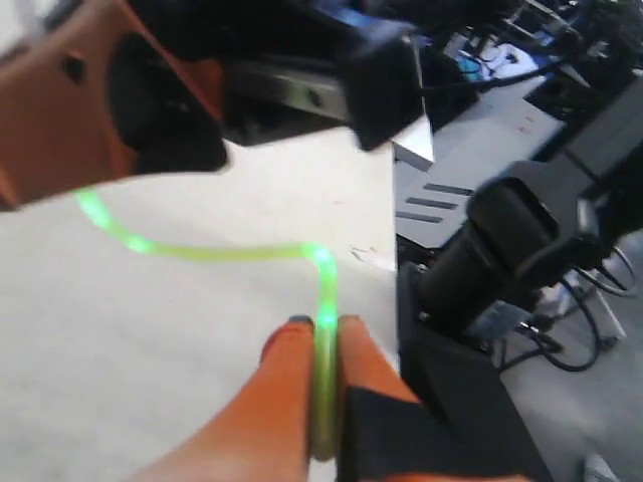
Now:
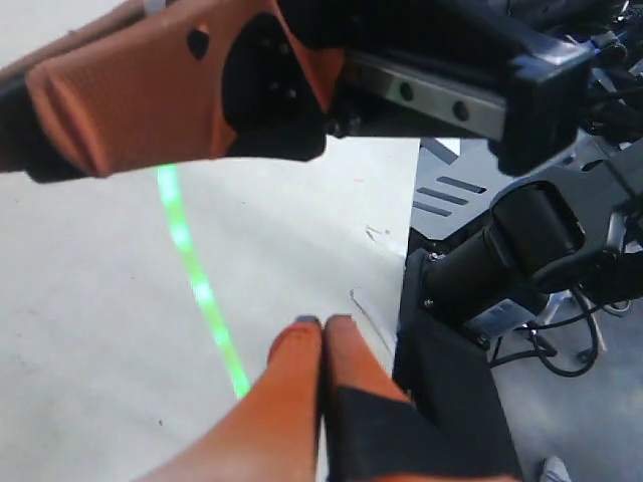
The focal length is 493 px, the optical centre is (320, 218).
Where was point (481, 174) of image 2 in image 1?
[464, 176]
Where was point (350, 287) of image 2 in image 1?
[342, 312]
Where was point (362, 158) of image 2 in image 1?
[338, 181]
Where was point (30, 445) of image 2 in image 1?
out of view
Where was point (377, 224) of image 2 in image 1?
[361, 243]
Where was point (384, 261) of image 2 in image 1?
[373, 279]
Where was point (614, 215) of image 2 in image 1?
[581, 201]
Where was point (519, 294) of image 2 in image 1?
[509, 294]
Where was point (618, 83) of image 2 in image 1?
[581, 69]
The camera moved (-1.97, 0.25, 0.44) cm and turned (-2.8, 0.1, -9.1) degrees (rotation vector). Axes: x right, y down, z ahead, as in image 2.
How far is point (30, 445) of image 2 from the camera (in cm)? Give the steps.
Match in image 1: out of view, so can't triangulate
Depth ≈ 26.0 cm
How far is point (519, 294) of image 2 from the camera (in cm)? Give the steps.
Match in image 1: (509, 294)
Lens distortion: small
Corrected for the turn = (509, 294) rotated by (2.8, -0.1, 9.1) degrees = (494, 298)
Shift in x = 494 - 519 = -25 px
Pixels from centre = 494 - 320 = 174 px
Depth = (focal length * move right - pixels from centre * move ahead) / shift = (493 * (-1.97) - 174 * 0.44) / (-25) = (-971.21 - 76.56) / (-25) = -1047.77 / (-25) = 41.9 cm
